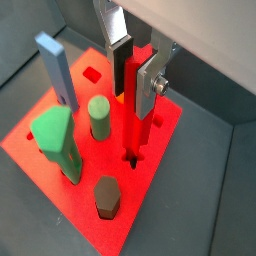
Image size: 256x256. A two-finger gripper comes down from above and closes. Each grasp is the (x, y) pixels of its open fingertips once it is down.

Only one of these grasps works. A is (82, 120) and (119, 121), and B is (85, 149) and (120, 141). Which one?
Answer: A

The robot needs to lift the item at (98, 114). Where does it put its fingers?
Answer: [[84, 124], [116, 118]]

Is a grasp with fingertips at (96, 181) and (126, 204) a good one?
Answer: Yes

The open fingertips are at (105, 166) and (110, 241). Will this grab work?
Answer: Yes

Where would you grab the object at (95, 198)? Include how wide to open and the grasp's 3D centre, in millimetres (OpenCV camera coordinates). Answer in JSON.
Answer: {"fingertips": [[88, 206], [127, 193]], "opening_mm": 53, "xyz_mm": [-23, 72, 209]}

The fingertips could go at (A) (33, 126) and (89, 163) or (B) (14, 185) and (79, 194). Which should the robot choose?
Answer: A

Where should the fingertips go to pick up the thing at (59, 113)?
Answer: [[36, 161], [84, 121]]

